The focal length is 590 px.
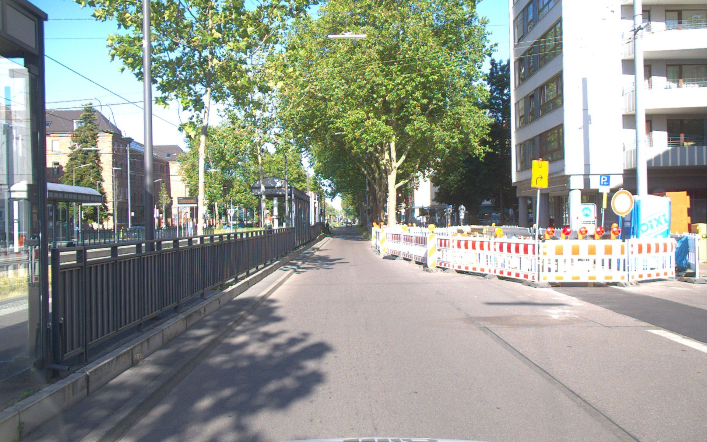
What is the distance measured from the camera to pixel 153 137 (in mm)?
7336

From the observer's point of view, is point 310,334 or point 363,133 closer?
point 310,334

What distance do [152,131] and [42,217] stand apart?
122 inches

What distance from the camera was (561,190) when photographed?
35344 mm

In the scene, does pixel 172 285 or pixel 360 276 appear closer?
pixel 172 285

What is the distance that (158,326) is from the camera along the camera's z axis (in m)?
6.92

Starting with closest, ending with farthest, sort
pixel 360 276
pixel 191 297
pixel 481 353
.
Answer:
pixel 481 353, pixel 191 297, pixel 360 276

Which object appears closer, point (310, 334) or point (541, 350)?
point (541, 350)

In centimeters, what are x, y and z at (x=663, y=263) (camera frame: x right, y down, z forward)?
(960, 140, 1875)

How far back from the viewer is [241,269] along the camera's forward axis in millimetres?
12507

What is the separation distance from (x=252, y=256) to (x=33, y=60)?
32.0ft

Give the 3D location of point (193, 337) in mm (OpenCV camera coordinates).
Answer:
(-2048, 1412, 7363)

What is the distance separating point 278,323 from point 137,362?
3266 mm

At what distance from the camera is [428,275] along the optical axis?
55.9ft

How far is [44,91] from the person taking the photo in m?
4.45

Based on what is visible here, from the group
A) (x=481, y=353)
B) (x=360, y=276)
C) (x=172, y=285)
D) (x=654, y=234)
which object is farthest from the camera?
(x=654, y=234)

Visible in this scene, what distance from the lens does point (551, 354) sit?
6.99 metres

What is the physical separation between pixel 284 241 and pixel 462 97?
24.4 metres

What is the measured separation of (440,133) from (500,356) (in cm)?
3380

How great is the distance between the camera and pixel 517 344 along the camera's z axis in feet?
24.8

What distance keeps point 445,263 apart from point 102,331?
1474 centimetres

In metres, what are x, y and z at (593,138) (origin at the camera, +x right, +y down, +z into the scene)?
(12.34, -3.95, 31.29)

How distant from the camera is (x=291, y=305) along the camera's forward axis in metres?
10.8
